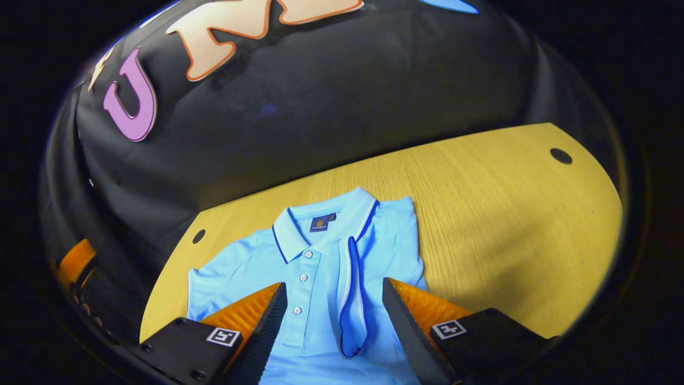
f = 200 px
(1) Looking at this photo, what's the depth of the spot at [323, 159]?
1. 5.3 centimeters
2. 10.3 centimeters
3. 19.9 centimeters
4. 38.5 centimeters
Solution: 4
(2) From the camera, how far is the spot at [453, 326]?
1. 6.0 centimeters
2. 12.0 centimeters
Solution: 1
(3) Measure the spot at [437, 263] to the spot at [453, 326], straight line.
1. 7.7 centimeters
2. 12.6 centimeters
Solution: 2
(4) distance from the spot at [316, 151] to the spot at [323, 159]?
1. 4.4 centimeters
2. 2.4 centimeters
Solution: 2
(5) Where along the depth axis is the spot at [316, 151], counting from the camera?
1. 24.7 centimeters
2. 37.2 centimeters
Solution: 2
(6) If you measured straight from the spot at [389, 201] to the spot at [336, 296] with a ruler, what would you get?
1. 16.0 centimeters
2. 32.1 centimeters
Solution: 1
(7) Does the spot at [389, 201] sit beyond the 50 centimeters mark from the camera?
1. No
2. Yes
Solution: 1
